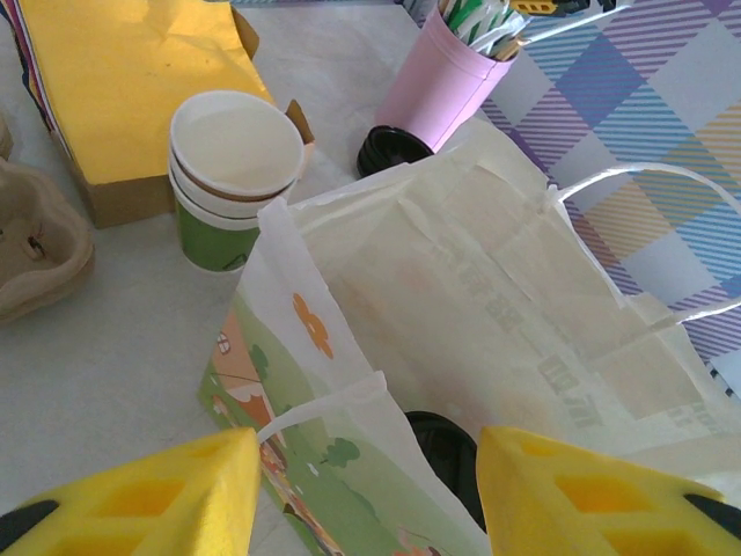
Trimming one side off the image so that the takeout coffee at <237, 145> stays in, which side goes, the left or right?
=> right
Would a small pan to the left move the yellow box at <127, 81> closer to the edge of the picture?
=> no
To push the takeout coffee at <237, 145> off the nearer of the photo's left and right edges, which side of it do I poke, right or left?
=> right
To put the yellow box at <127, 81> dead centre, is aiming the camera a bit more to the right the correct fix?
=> no
